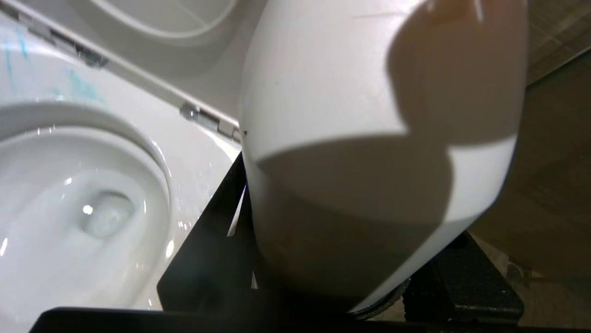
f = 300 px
Operator: More than 67 centimetres between the camera and the spot at pixel 185,223?
Robot: no
Operator: Give me the direct distance from the spot at pixel 185,223 to the spot at pixel 513,275. (Unit: centimetres)
Robot: about 103.6 centimetres
Operator: The spot at pixel 495,255 — depth, in centimetres?
Robot: about 90.4 centimetres
